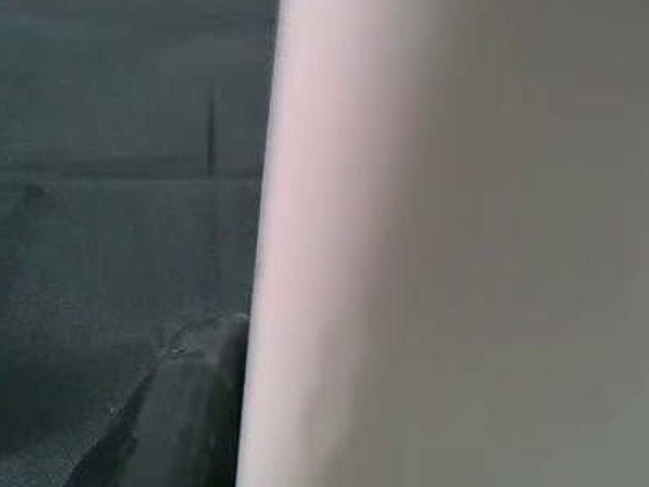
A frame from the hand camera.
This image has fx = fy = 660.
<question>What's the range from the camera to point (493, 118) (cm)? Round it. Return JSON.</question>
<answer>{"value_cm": 5}</answer>
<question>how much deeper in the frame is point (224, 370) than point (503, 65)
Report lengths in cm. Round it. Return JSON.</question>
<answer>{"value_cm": 3}</answer>
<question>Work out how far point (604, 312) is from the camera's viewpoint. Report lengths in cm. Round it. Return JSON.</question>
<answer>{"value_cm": 6}</answer>
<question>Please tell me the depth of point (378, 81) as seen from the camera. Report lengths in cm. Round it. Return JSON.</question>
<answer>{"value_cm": 5}</answer>
